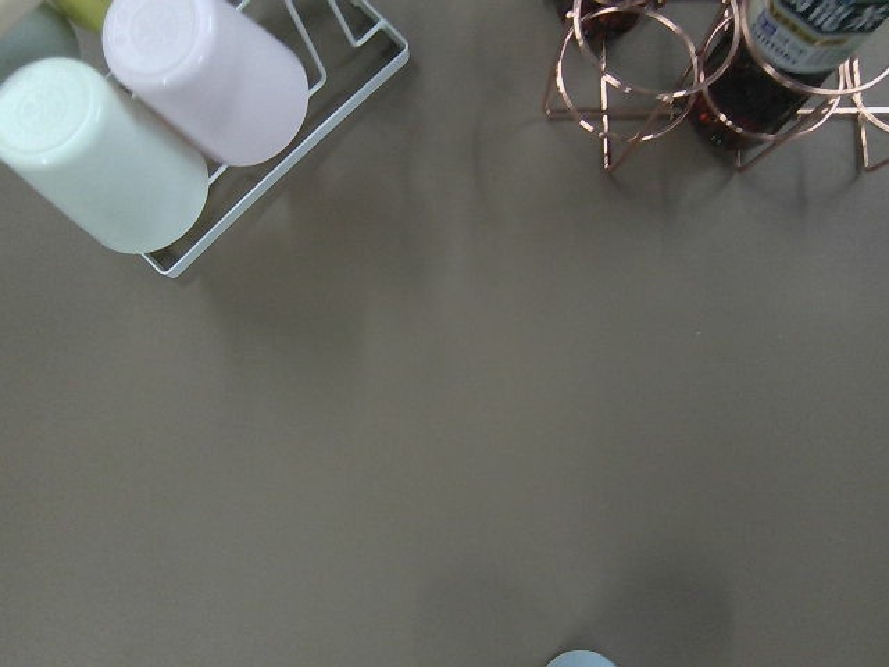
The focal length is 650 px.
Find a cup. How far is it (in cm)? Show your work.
Location: (90, 149)
Opposite edges: (55, 204), (139, 104)
Apparent size = √((139 − 55)² + (204 − 104)²) = 131 px
Actual size ≈ 6.2 cm
Depth = focal length × actual size / apparent size = 650 × 6.2 / 131 = 30.8 cm
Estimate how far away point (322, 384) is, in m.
0.43
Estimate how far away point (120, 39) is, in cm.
27.3
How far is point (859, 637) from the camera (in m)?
0.41
